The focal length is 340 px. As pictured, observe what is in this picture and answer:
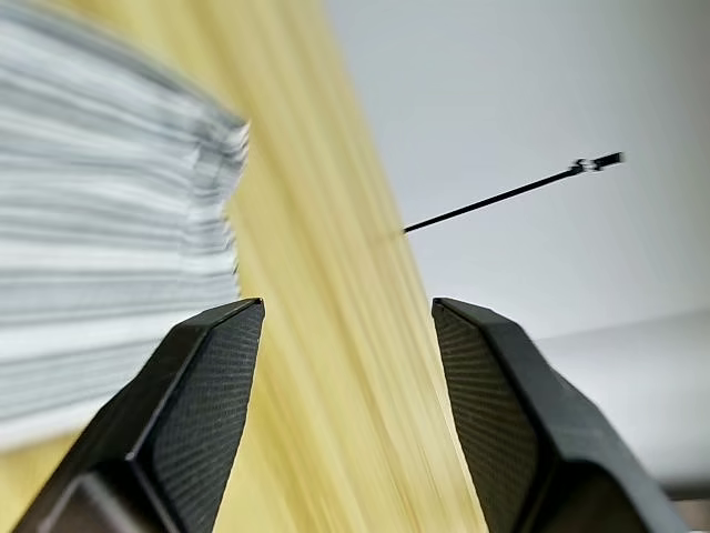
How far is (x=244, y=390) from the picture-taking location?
9.3 centimetres

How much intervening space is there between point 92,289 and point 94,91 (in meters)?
0.128

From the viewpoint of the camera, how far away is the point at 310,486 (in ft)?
0.892

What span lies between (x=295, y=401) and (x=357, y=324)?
6.92 inches

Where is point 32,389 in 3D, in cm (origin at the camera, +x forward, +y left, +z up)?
(13.9, 13.3, -4.3)

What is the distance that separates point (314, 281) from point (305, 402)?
136mm

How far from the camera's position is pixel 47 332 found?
0.150 metres

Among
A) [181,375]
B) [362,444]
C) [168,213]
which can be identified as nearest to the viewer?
[181,375]

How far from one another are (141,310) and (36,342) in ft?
0.168

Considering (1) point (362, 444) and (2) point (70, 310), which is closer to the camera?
(2) point (70, 310)

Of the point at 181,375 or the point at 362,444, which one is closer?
the point at 181,375

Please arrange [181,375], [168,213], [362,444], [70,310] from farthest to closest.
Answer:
[362,444], [168,213], [70,310], [181,375]

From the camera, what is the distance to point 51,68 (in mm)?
185

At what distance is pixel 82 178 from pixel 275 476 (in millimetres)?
225

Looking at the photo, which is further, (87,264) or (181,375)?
(87,264)

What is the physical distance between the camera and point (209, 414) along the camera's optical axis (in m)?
0.069

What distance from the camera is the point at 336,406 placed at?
342 millimetres

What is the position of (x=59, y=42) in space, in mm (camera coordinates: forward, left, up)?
(193, 173, 143)

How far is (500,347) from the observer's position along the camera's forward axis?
6.7cm

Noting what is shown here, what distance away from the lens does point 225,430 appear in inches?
3.07

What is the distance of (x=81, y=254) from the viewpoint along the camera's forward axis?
0.567 feet

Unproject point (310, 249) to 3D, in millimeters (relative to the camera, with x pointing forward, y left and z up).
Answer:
(396, 51, 44)

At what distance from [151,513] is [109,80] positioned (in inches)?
10.43
